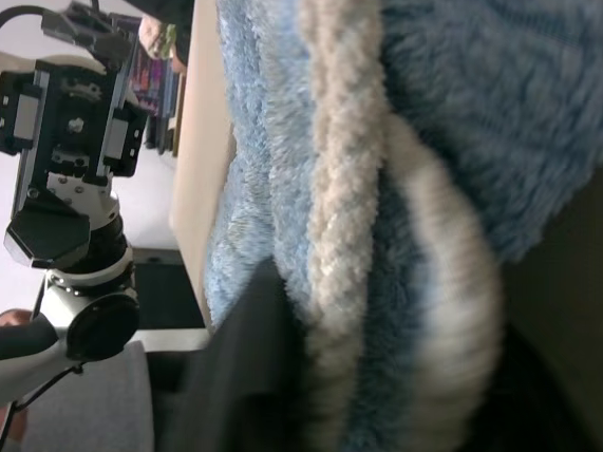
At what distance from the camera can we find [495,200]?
2.49 inches

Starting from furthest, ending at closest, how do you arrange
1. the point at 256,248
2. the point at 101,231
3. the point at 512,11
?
the point at 101,231
the point at 256,248
the point at 512,11

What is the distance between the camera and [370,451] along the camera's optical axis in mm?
68

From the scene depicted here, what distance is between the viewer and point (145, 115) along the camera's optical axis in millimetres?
226

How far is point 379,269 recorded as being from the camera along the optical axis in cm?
6.6

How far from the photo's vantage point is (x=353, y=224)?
64 millimetres

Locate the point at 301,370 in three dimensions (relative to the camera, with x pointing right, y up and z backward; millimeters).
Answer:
(0, -22, -63)

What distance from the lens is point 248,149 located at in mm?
114

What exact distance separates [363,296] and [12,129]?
0.693ft

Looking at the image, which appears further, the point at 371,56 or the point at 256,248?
the point at 256,248

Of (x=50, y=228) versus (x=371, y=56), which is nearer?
(x=371, y=56)

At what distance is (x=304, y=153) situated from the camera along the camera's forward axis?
0.069 metres

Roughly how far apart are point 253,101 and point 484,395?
8.7 cm

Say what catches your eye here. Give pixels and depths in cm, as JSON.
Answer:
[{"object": "cream edging", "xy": [340, 176], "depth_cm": 6.3}]

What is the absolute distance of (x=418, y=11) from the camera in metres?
0.064

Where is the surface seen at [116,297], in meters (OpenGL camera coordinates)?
(-0.150, -0.058, -0.339)

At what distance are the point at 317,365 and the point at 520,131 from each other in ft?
0.153
